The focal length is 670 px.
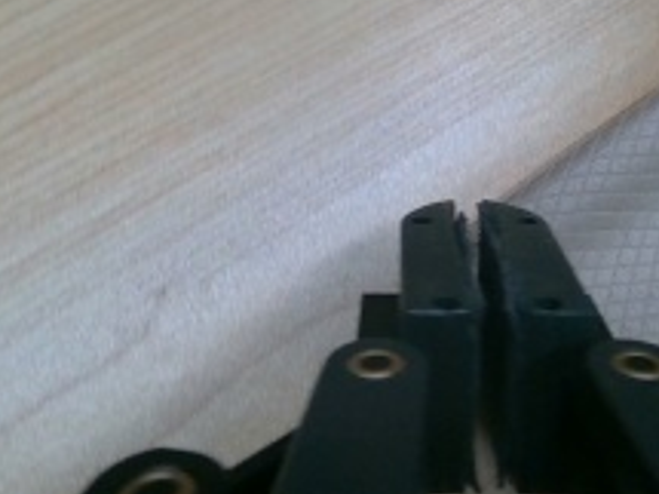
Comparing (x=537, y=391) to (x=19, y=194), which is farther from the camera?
(x=19, y=194)

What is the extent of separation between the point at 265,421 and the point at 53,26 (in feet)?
0.291

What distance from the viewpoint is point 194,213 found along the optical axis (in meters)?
0.121

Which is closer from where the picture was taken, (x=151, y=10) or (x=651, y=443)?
(x=651, y=443)

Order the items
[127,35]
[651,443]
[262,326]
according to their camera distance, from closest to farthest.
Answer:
[651,443] → [262,326] → [127,35]

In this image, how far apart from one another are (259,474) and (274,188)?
64 millimetres

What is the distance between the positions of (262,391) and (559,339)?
0.054 m

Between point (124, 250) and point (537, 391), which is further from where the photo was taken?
point (124, 250)

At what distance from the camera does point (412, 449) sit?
2.31 inches

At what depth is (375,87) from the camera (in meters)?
0.129

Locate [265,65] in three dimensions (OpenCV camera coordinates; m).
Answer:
(-0.012, -0.036, 0.131)

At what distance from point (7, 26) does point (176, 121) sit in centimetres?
4.1

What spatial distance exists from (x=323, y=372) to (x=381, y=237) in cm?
5.1

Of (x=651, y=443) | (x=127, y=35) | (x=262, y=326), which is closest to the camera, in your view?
(x=651, y=443)

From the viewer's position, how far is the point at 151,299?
0.116 metres

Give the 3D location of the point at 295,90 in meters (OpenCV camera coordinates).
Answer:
(-0.006, -0.030, 0.129)

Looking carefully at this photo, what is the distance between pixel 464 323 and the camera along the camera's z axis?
0.075m

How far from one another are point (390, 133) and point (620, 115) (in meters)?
0.045

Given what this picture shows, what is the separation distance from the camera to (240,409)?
10.9 centimetres

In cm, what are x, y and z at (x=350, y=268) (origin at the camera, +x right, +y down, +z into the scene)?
(0.4, 0.4, 11.6)

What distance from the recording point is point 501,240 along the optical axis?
87 millimetres

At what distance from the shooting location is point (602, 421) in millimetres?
64

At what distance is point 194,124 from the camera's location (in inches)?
5.01
